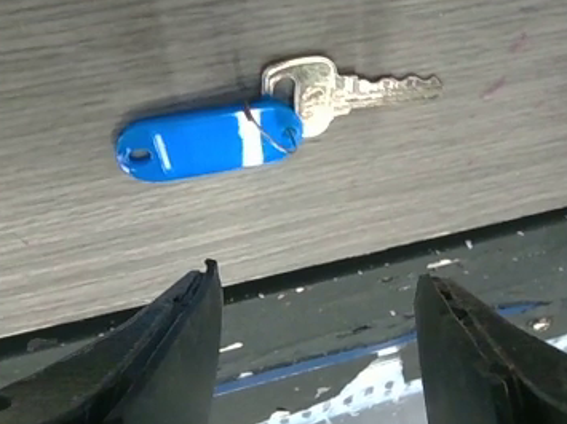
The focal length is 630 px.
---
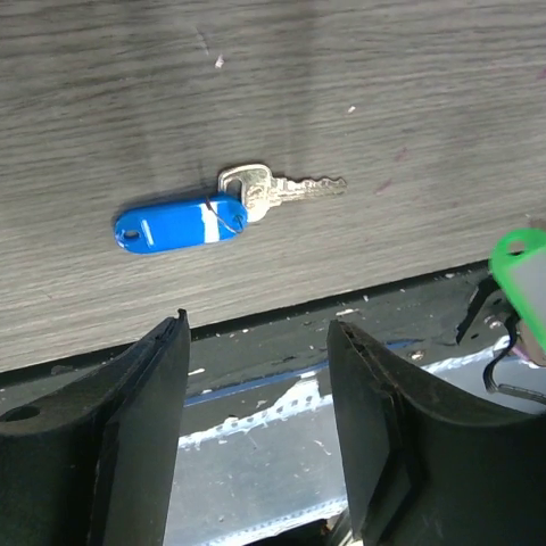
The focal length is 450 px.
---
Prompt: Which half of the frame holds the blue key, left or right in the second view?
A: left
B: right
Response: A

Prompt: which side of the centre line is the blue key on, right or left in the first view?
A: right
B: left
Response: B

